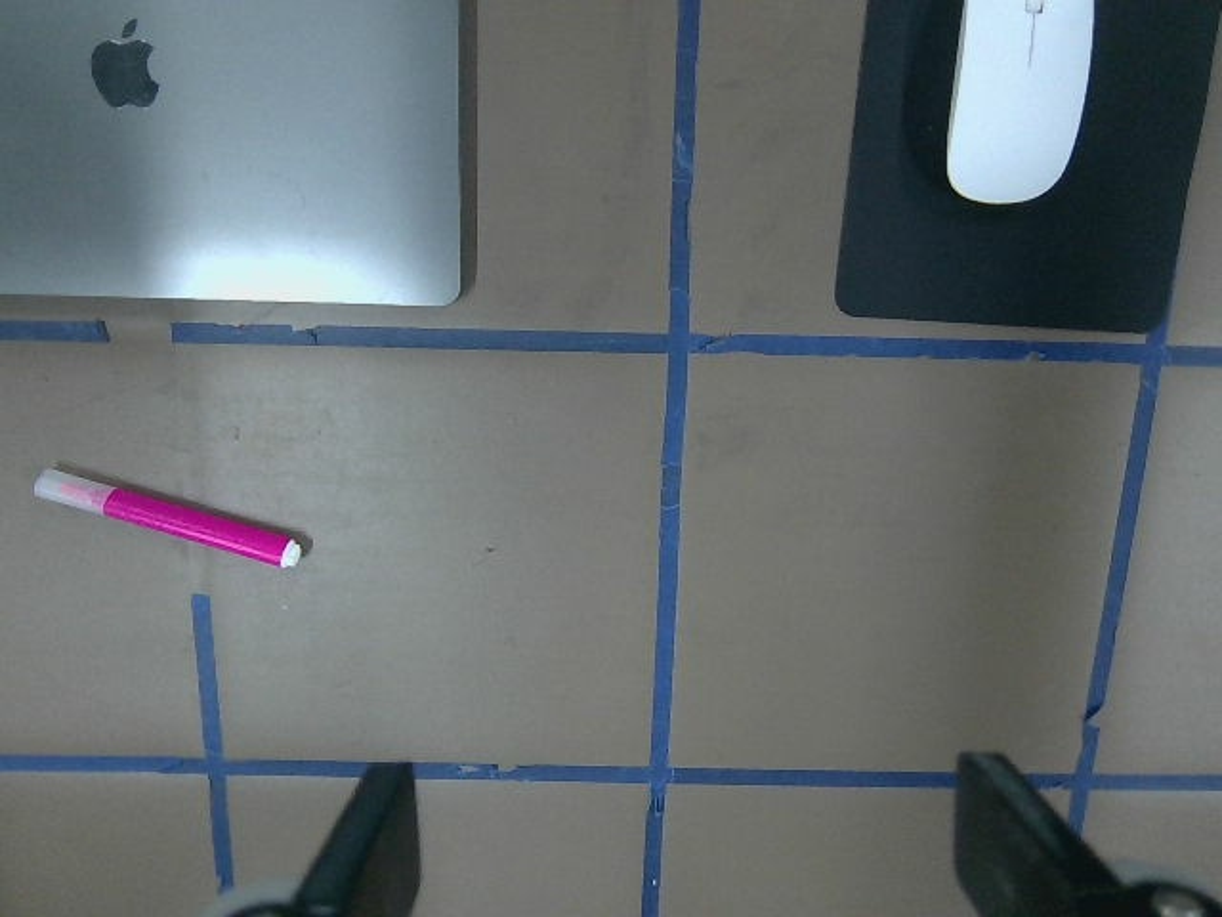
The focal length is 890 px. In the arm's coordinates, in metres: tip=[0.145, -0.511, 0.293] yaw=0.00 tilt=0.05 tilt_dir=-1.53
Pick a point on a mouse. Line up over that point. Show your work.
Mouse: at (1024, 48)
Where the gripper would land: (638, 477)
Offset right in the image ≈ 0.172 m
Offset up in the image ≈ 0.194 m
Image right, in the arm's axes = (cos(yaw), sin(yaw)) = (cos(0.00), sin(0.00)) = (1.000, 0.000)
Image up, in the arm's axes = (-sin(yaw), cos(yaw)) = (0.000, 1.000)
Move = offset right · image right + offset up · image up = 0.172 · (1.000, 0.000) + 0.194 · (0.000, 1.000) = (0.172, 0.194) m
New position = tip + move = (0.145, -0.511) + (0.172, 0.194) = (0.317, -0.317) m
Length of the move = √(0.172² + 0.194²) = 0.259 m
Already lined up (within 0.02 m)? 0.259 ≥ 0.02, so no
